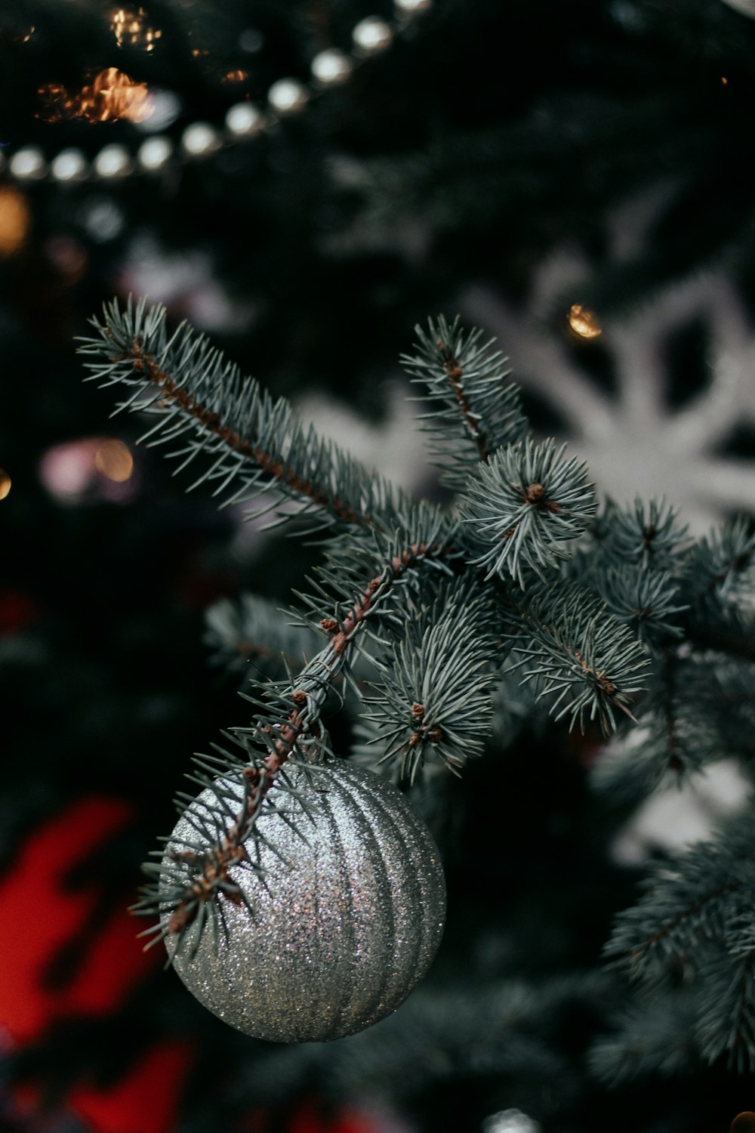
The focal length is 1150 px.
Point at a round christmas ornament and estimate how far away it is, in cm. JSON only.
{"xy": [322, 911], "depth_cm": 31.4}
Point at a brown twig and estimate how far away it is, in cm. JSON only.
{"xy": [282, 747], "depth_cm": 30.9}
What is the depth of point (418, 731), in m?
0.318
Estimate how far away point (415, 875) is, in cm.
33.9
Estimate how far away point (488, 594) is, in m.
0.380
